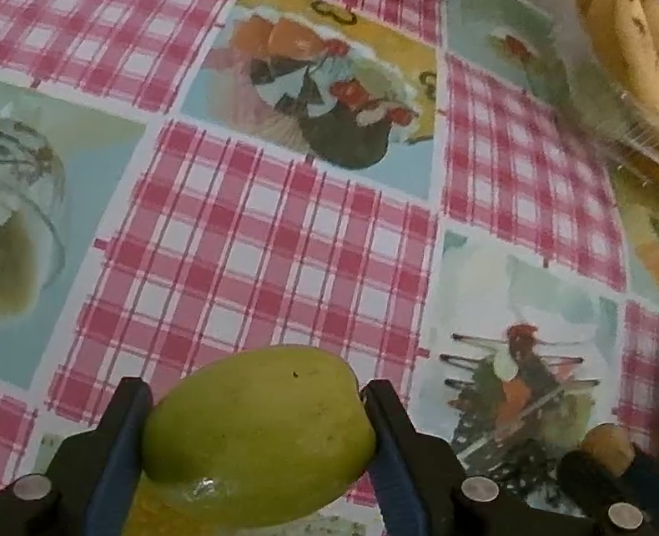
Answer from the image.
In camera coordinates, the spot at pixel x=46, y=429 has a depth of 139 mm.
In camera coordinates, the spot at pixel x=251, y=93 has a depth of 214 mm.
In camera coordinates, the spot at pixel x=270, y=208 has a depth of 197 mm.
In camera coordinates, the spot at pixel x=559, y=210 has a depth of 252 mm.
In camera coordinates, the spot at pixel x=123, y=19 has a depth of 208 mm.
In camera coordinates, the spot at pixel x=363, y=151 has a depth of 222 mm.
